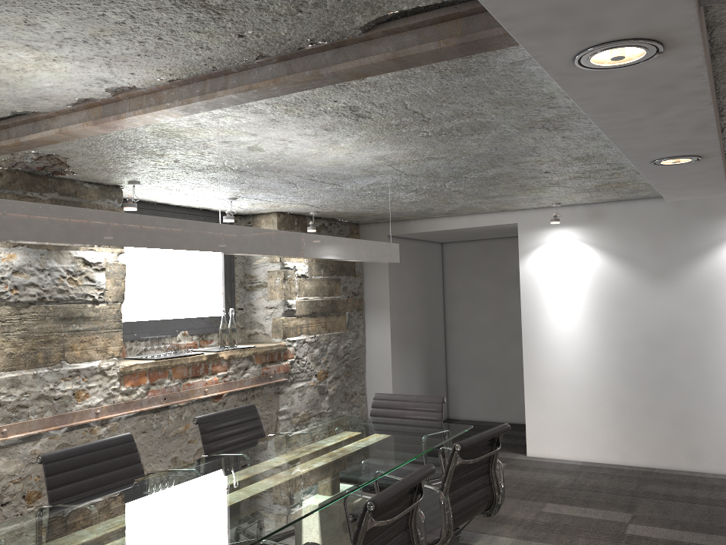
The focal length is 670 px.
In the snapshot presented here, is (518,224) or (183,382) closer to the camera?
(183,382)

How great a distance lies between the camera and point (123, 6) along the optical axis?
5.22 ft

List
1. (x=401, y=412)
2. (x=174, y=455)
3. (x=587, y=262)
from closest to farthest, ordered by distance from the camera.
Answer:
(x=401, y=412) → (x=174, y=455) → (x=587, y=262)

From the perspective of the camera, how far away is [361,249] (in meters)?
3.56

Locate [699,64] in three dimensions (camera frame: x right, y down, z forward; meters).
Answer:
(0.87, -0.53, 1.73)

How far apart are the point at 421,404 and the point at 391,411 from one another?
0.66 feet

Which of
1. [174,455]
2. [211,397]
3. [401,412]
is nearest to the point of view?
[401,412]

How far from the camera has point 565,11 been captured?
1367 millimetres

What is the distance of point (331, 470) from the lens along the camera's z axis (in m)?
2.84

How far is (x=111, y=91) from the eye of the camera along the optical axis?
2.24 meters

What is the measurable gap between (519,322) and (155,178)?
4607mm

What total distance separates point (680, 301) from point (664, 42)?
4196mm

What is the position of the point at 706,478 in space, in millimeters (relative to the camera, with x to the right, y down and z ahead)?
(2560, 1535, 5037)

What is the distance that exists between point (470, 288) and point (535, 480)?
282cm

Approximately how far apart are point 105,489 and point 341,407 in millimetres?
3649

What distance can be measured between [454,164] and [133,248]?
1993 mm

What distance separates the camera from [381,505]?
2036mm

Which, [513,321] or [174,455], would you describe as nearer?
[174,455]

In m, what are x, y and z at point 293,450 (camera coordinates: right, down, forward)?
(-0.33, 0.86, 3.24)

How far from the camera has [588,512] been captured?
4351mm

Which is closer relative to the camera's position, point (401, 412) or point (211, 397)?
point (401, 412)

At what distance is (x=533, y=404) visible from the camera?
584 cm

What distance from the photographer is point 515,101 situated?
2.51 m
